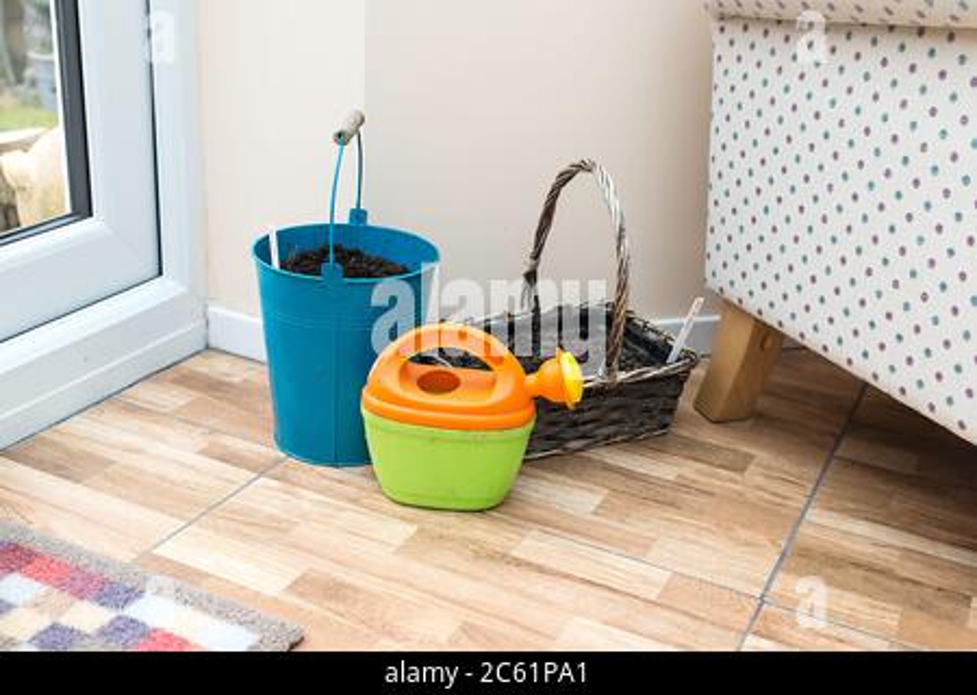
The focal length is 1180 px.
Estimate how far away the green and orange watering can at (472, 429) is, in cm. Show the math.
Edge pixels: (360, 400), (580, 400)
True span ≈ 22.3 cm
Span in the image = 580 - 360 = 220 px
Distance from the camera = focal length × true span / span in the image = 1180 × 22.3 / 220 = 119.6 cm
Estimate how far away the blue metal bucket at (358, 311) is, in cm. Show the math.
Edge pixels: (360, 113), (322, 465)
True span ≈ 38.1 cm
Span in the image = √((360 - 322)² + (465 - 113)²) = 354 px
Distance from the camera = focal length × true span / span in the image = 1180 × 38.1 / 354 = 127.0 cm
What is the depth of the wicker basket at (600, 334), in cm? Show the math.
Edge pixels: (583, 160), (583, 450)
True span ≈ 33.9 cm
Span in the image = 450 - 160 = 290 px
Distance from the camera = focal length × true span / span in the image = 1180 × 33.9 / 290 = 137.9 cm
